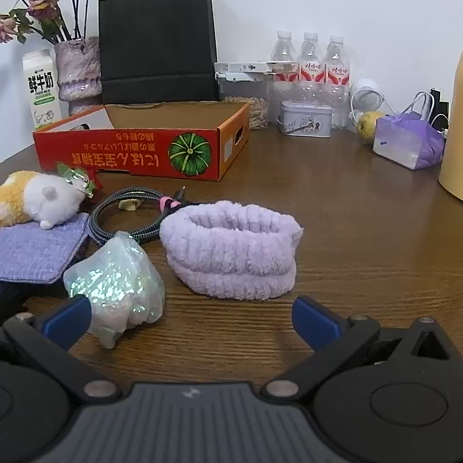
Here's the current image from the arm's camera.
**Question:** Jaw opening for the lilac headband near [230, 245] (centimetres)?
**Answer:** Approx. 9.4 cm

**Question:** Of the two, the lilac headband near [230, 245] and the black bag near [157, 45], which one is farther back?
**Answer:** The black bag

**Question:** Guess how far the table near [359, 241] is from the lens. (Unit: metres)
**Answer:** Approx. 0.272 m

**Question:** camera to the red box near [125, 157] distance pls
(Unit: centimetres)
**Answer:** Approx. 43.1 cm

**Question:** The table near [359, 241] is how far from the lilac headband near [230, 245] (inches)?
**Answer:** Approx. 6.2 in

